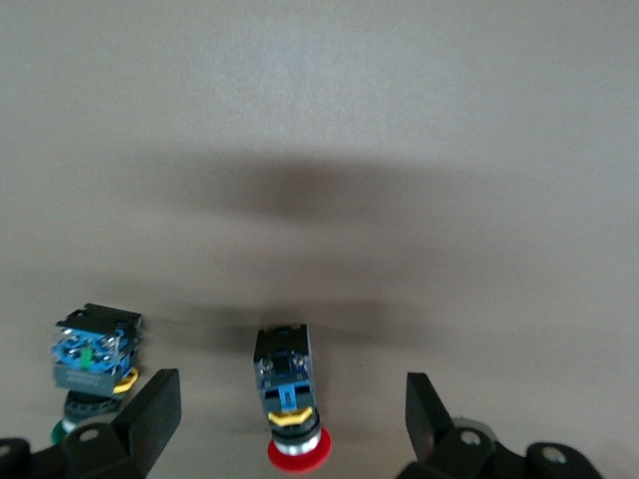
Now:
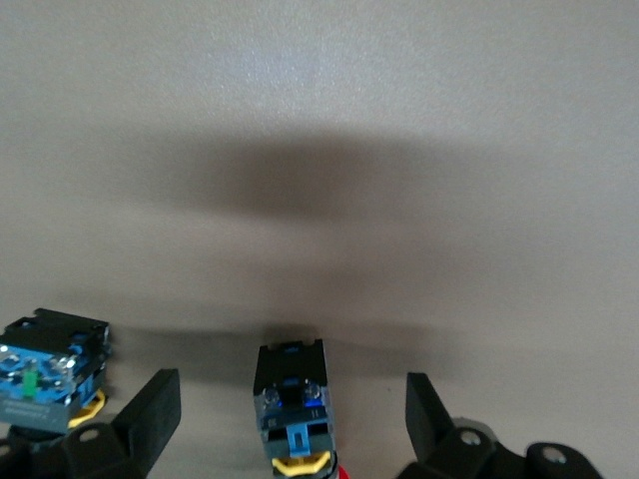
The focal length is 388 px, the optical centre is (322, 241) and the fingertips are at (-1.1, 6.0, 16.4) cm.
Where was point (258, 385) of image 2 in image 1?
[257, 355]
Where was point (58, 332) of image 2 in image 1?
[105, 320]
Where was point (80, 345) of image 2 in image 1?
[122, 329]
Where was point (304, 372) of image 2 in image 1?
[291, 346]
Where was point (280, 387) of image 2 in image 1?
[273, 357]
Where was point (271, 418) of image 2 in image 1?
[266, 381]
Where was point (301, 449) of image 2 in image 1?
[289, 405]
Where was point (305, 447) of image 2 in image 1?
[292, 404]
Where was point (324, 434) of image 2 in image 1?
[307, 393]
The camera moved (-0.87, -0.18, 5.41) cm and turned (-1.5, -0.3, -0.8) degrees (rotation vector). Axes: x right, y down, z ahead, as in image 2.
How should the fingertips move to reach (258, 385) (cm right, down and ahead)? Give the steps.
In image 1: (257, 355)
Lens distortion: small
Without the rotation = (257, 355) rotated by (1.5, 0.3, 0.8) degrees = (258, 343)
Parallax in y = 343 - 385 = -42 px
Pixels from centre = 343 - 241 = 102 px
Depth = (focal length × move down - pixels from centre × move ahead) / parallax = (388 × (-0.18) - 102 × 5.41) / (-42) = (-69.84 - 551.82) / (-42) = -621.66 / (-42) = 14.8 cm
Right of the camera = (x - centre x) × depth / focal length = (258 - 322) × 14.8 / 388 = -2.4 cm
Down from the camera = (y - centre y) × depth / focal length = (385 - 241) × 14.8 / 388 = 5.5 cm
Offset = (right, down, depth) - fingertips = (-2.4, 5.5, 14.8) - (-1.1, 6.0, 16.4) = (-1.3, -0.5, -1.6) cm
Would the fingertips close on that exact spot? yes
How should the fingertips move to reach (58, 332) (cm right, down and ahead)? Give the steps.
In image 1: (105, 320)
Lens distortion: small
Without the rotation = (105, 320) rotated by (1.5, 0.3, 0.8) degrees = (108, 306)
Parallax in x = 108 - 58 = 50 px
Pixels from centre = 108 - 322 = -214 px
Depth = (focal length × move right - pixels from centre × move ahead) / parallax = (388 × (-0.87) - (-214) × 5.41) / 50 = (-337.56 - (-1157.74)) / 50 = 820.18 / 50 = 16.4 cm
Right of the camera ≈ -11.3 cm
Down from the camera ≈ 3.9 cm
Offset = (right, down, depth) - fingertips = (-11.3, 3.9, 16.4) - (-1.1, 6.0, 16.4) = (-10.2, -2.1, 0.0) cm
Would the fingertips close on that exact spot? no
